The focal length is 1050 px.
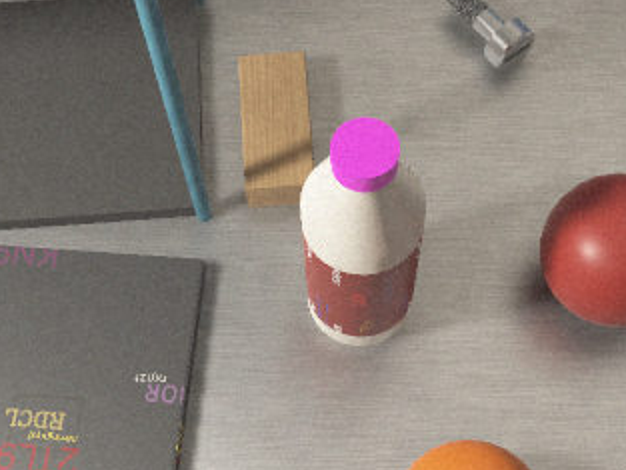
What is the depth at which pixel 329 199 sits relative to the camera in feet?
1.55

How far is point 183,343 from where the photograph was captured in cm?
57.8

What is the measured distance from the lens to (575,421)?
565 mm

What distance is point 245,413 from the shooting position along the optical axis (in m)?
0.57

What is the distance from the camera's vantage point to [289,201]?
623 mm

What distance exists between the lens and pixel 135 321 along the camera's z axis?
58.4cm

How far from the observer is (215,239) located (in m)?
0.62
